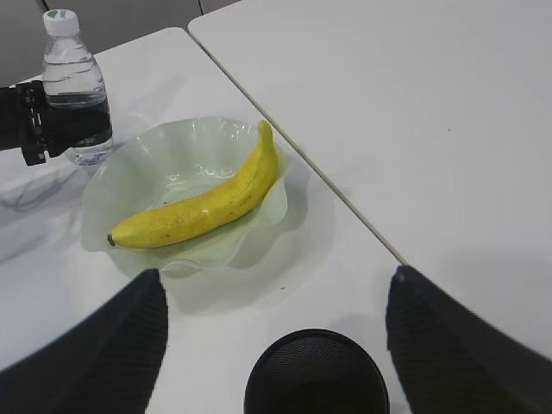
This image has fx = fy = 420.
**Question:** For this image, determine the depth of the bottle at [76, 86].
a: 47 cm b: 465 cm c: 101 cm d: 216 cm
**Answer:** a

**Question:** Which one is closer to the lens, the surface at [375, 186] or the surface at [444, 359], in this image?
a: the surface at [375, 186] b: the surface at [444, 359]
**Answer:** b

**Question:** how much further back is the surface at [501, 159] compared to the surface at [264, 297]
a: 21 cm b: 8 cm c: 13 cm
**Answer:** b

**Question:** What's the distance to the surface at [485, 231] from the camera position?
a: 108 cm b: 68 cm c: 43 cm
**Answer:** c

